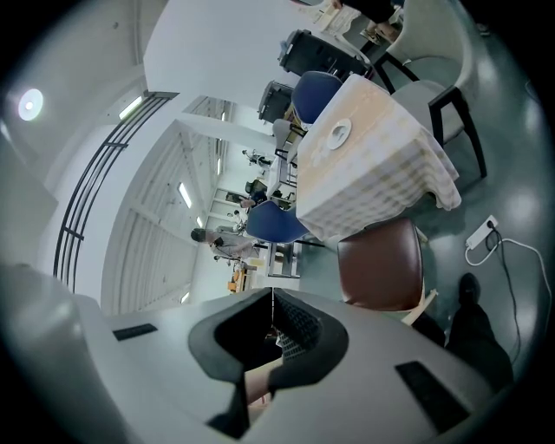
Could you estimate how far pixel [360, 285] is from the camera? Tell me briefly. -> Looks like 490 millimeters.
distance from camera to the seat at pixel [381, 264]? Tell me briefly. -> Close to 421 millimeters.
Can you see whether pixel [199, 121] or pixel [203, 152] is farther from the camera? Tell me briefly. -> I'd go with pixel [203, 152].
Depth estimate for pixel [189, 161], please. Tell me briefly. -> It's roughly 3041 millimeters from the lens.
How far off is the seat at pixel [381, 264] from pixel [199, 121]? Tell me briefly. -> Approximately 2713 millimeters.
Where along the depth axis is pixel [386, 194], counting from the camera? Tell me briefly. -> Roughly 391 millimeters.
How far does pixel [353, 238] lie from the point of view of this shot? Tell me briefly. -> Close to 590 millimeters.
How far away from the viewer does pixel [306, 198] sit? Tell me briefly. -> I'd say 640 millimeters.
